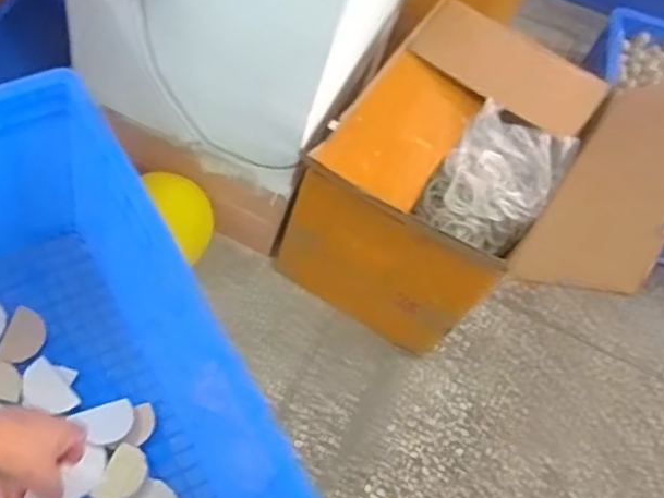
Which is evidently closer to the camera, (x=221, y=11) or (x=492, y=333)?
(x=221, y=11)

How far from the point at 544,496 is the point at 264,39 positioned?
875 mm

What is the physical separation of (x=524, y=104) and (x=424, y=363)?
0.47 meters

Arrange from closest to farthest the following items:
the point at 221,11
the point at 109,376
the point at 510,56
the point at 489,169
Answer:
1. the point at 109,376
2. the point at 221,11
3. the point at 489,169
4. the point at 510,56

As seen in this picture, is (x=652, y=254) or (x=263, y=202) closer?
(x=652, y=254)

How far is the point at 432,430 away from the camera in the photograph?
125.2 centimetres

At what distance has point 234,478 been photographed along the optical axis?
2.168ft

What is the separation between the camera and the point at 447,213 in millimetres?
1201

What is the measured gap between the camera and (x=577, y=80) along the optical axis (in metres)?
1.38

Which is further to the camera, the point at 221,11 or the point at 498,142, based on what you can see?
the point at 498,142

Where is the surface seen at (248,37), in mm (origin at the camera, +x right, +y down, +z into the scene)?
(-130, -289, 1042)

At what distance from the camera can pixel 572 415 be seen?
4.401 ft

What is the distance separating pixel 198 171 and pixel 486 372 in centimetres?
64.2

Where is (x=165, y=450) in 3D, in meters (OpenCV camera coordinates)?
(-0.174, 0.211, 0.682)

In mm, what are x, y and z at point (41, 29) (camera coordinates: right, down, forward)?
(-538, -398, 1274)

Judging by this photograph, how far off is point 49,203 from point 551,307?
1028 mm

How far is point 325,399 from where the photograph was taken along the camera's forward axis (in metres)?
1.16

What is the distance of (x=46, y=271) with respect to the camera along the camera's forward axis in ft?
2.56

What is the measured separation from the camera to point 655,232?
108.1 centimetres

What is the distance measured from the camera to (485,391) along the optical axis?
132.4 centimetres

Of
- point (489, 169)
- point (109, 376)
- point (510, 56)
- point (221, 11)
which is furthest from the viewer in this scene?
point (510, 56)

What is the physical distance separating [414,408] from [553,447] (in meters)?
0.25

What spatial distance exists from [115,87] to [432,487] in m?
0.86
